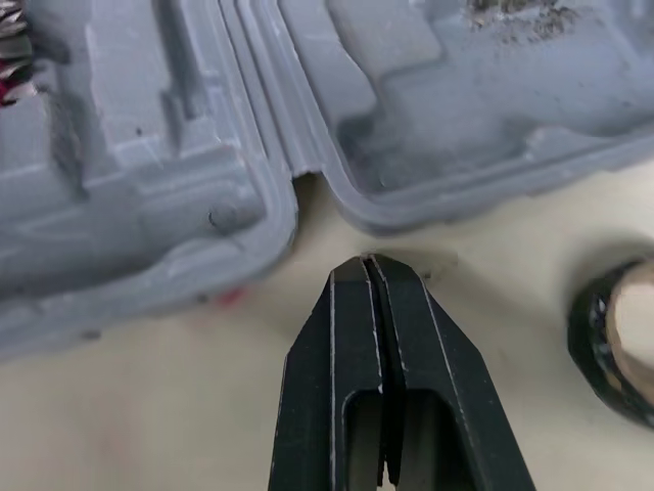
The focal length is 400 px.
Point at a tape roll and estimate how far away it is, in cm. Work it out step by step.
Position in the image: (618, 377)
Edges: (611, 270), (611, 407)
Size in the image = 407 - 270 = 137 px
True size ≈ 3.2 cm
Depth = focal length × true size / size in the image = 400 × 3.2 / 137 = 9.3 cm
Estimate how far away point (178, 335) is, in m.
0.098
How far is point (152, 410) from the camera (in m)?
0.093
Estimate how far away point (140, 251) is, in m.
0.098
